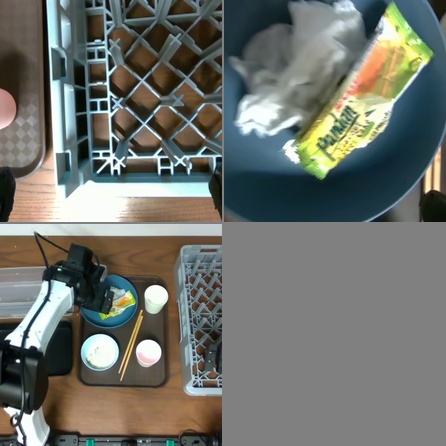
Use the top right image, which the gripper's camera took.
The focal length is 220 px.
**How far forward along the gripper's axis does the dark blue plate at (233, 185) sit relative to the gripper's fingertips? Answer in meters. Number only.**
0.055

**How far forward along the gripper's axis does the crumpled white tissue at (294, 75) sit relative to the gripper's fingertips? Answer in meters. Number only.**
0.085

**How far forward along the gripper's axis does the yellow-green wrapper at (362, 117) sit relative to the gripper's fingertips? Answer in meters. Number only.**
0.087

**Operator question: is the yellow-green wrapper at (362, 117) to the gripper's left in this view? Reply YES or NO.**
NO

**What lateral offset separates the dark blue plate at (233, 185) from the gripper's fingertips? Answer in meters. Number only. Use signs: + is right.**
-0.060

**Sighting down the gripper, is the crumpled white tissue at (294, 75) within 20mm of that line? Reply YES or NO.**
NO

